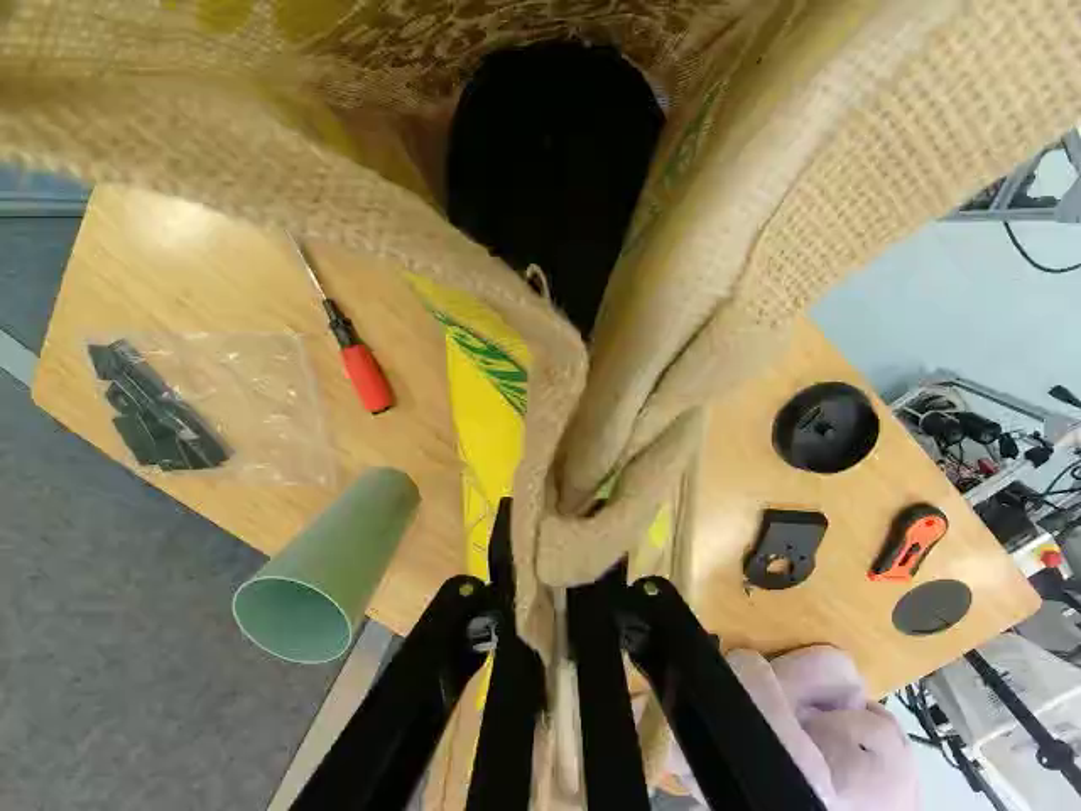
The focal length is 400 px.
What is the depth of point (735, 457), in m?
0.413
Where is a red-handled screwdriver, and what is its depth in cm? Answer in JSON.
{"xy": [365, 369], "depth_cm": 38.0}
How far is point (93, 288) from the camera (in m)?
0.378
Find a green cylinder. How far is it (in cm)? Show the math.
Location: (348, 551)
Edge pixels: (303, 530), (369, 601)
Size in pixels = √((369 - 303)² + (601 - 530)²) = 97 px
Actual size ≈ 7.8 cm
Depth = focal length · actual size / size in pixels = 400 · 7.8 / 97 = 32.2 cm
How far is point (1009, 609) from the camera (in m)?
0.483
